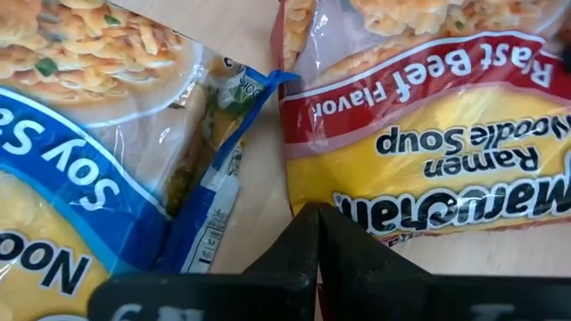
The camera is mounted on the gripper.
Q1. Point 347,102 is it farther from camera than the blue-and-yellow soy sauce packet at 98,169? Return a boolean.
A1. True

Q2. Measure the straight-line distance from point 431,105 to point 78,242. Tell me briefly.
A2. Roughly 4.4 inches.

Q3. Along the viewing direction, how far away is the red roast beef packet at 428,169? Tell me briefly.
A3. It's about 3.8 inches away.

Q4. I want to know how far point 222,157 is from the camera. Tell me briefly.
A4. About 4.2 inches.

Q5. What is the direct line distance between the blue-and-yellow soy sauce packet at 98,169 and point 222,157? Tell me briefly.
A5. Just about 1.6 inches.

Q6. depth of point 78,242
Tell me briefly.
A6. About 2.8 inches.

